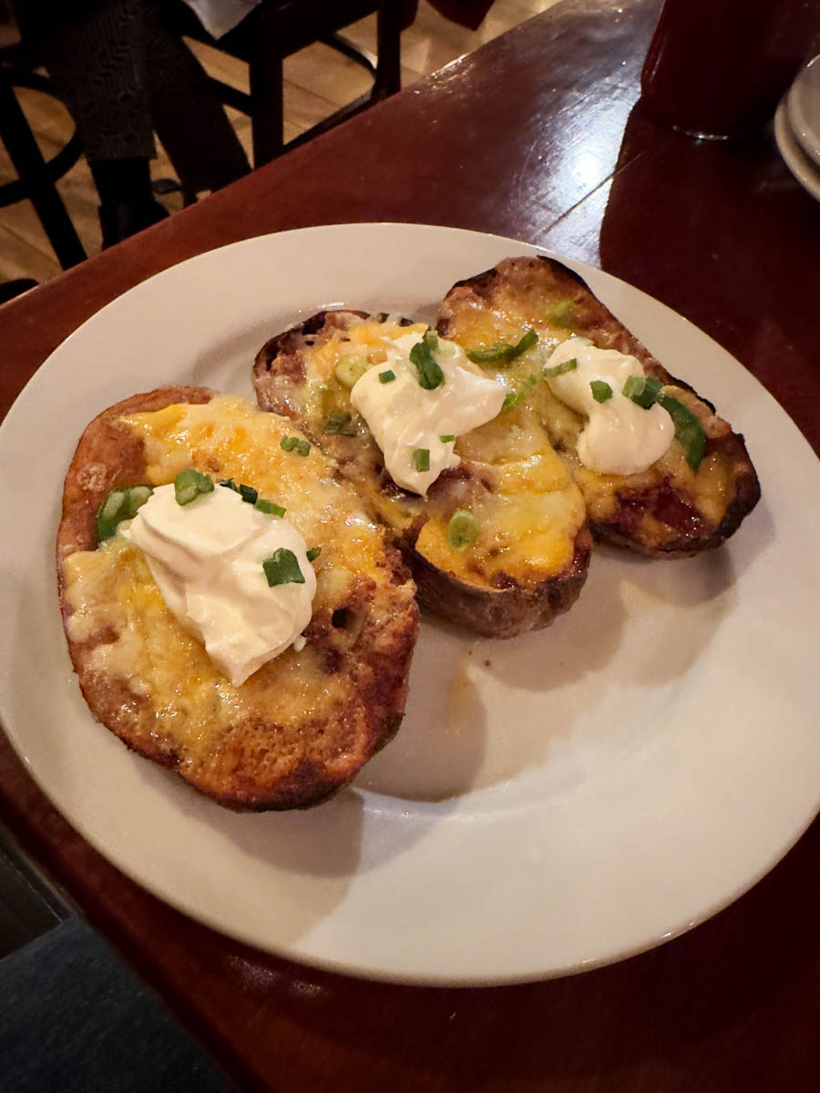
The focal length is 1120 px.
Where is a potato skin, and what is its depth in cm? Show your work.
Location: (256, 734)
Opposite edges: (69, 469), (357, 771)
Span in pixels = sqrt((357 - 69)^2 + (771 - 469)^2) = 417 px
Physical span: about 11.1 cm
Depth = focal length * physical span / span in pixels = 1120 * 11.1 / 417 = 29.8 cm
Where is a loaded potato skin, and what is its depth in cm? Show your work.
Location: (482, 485)
Opposite edges: (279, 333), (570, 602)
Span in pixels = sqrt((570 - 279)^2 + (602 - 333)^2) = 396 px
Physical span: about 11.9 cm
Depth = focal length * physical span / span in pixels = 1120 * 11.9 / 396 = 33.7 cm
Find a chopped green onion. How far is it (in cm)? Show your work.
Location: (685, 430)
Opposite edges: (668, 394), (700, 464)
Span in pixels = sqrt((700 - 668)^2 + (464 - 394)^2) = 77 px
Physical span: about 2.4 cm
Depth = focal length * physical span / span in pixels = 1120 * 2.4 / 77 = 34.9 cm
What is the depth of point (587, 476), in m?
0.348
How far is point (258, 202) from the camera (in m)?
0.431
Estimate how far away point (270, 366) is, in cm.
36.2
